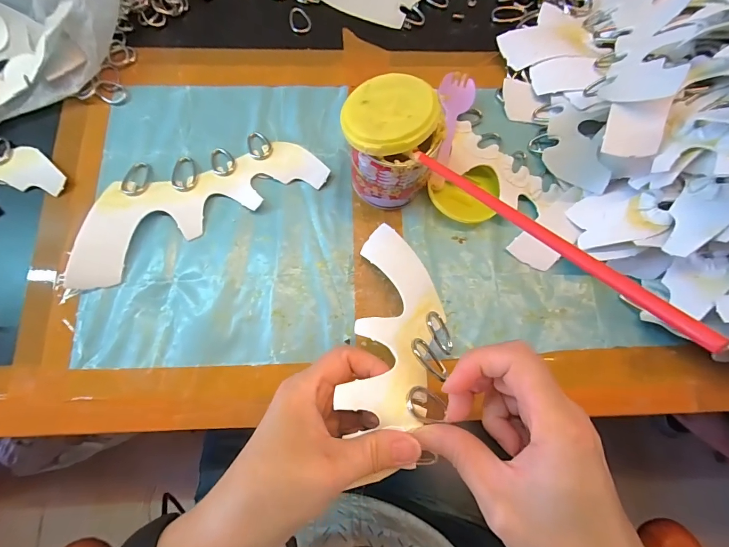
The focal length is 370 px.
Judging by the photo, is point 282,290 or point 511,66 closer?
point 282,290

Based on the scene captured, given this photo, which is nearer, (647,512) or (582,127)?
(582,127)

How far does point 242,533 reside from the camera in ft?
0.564

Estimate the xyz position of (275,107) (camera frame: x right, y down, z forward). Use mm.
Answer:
(-81, -150, 335)

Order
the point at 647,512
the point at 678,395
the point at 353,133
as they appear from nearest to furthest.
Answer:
the point at 353,133, the point at 678,395, the point at 647,512

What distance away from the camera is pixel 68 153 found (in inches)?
12.49

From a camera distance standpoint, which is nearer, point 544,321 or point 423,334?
point 423,334

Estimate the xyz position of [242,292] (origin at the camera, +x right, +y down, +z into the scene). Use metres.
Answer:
(-0.096, 0.015, 0.293)

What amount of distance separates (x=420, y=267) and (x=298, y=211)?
4.41 inches

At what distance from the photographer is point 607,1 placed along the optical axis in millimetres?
343

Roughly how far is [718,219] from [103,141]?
474 millimetres

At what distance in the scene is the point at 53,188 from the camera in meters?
0.304

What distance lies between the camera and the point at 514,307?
0.298m

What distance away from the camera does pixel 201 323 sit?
28.6 cm

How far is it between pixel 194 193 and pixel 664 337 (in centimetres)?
39.3

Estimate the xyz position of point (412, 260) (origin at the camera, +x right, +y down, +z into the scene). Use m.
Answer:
(0.038, -0.010, 0.292)

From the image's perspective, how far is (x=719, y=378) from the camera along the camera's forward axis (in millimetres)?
288

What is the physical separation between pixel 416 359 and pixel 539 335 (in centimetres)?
11.9

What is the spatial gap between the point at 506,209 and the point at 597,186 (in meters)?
0.169

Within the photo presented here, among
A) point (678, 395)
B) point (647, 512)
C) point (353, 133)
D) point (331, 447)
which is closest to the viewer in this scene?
point (331, 447)

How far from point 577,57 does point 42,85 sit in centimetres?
45.9

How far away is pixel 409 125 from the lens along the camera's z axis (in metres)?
0.236

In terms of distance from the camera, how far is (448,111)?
1.039 feet
